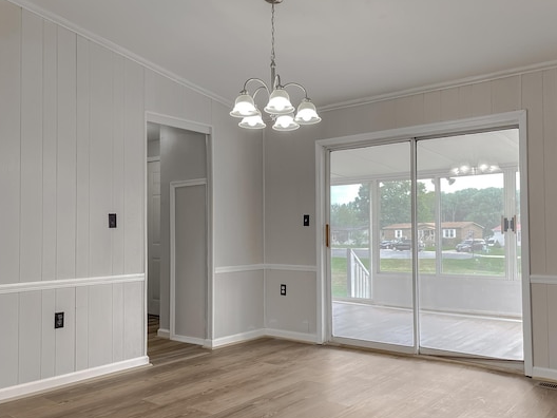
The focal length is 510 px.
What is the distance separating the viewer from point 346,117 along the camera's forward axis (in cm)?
545

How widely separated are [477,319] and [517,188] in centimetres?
124

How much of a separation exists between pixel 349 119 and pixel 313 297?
6.48 feet

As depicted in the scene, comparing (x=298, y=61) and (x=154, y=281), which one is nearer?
(x=298, y=61)

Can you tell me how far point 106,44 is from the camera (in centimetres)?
448

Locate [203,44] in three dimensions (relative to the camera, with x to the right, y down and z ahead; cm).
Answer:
(-66, -143, 441)

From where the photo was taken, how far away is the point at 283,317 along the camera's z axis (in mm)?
5857

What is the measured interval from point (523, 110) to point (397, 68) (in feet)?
3.72

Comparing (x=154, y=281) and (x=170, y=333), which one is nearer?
(x=170, y=333)

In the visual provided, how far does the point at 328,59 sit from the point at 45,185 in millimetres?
2609

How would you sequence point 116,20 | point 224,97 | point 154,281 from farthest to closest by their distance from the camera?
point 154,281, point 224,97, point 116,20

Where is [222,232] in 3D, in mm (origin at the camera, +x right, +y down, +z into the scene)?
(-616, 260, 5519)

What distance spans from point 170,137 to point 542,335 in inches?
171

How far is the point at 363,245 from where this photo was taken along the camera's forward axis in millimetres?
5366

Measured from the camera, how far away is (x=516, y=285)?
4.39 metres

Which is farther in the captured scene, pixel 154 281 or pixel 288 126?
pixel 154 281

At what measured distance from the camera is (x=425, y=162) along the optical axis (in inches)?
196

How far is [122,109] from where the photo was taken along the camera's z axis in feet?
15.2

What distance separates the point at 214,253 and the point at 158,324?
195 centimetres

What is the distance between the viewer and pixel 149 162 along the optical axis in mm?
7549

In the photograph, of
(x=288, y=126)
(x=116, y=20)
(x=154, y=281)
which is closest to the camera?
(x=288, y=126)

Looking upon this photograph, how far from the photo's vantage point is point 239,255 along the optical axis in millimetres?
5719

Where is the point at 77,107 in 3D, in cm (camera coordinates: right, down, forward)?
(-171, -86, 430)
